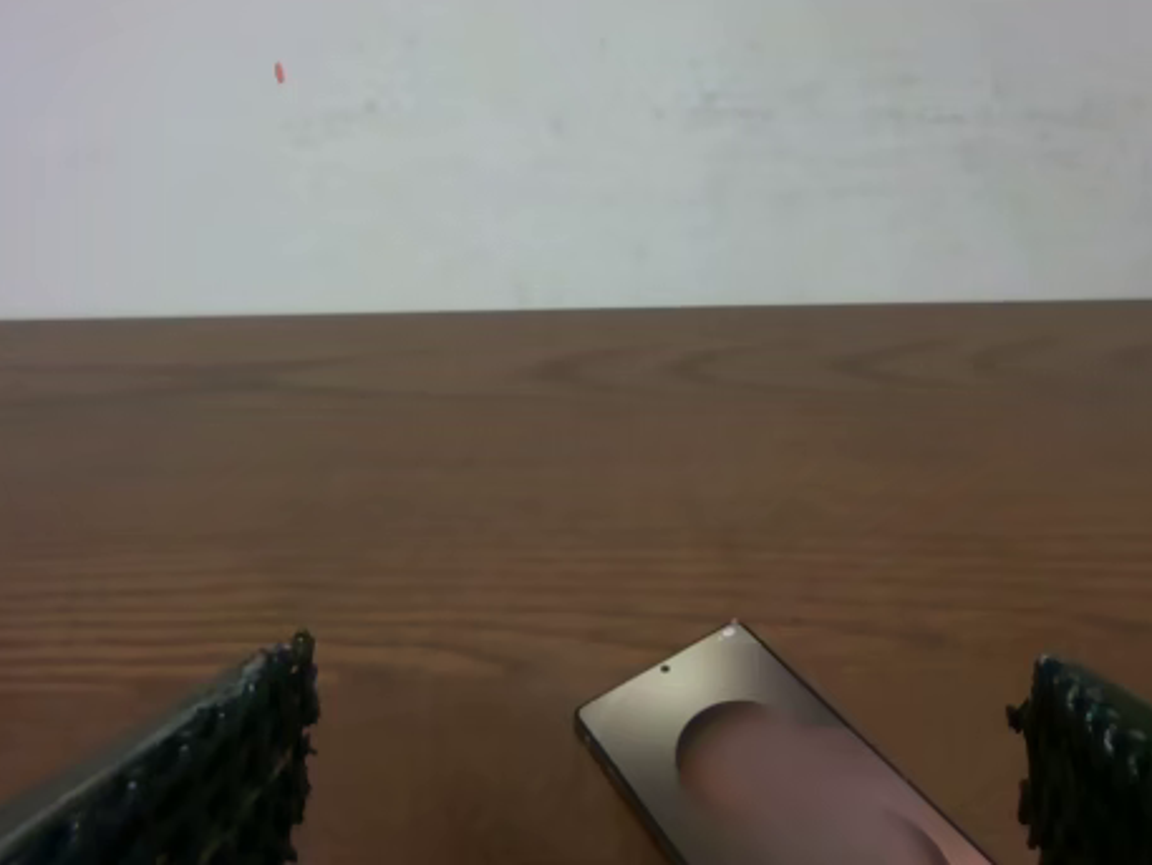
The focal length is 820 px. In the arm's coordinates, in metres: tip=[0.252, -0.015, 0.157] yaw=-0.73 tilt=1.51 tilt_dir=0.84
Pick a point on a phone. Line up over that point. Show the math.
Phone: pixel (762, 777)
Spot straight below the gripper: below the picture
Error right in the picture ≈ 0.029 m
Error up in the picture ≈ 0.108 m
Picture right, in the arm's axes = (cos(yaw), sin(yaw)) = (cos(-0.73), sin(-0.73)) = (0.745, -0.667)
Picture up, in the arm's axes = (-sin(yaw), cos(yaw)) = (0.667, 0.745)
Move = error right × picture right + error up × picture up = 0.029 × (0.745, -0.667) + 0.108 × (0.667, 0.745) = (0.094, 0.061) m
New position = tip + move = (0.252, -0.015) + (0.094, 0.061) = (0.346, 0.046) m
Length of the move = √(0.094² + 0.061²) = 0.112 m
Already lined up (within 0.02 m)? 0.112 ≥ 0.02, so no
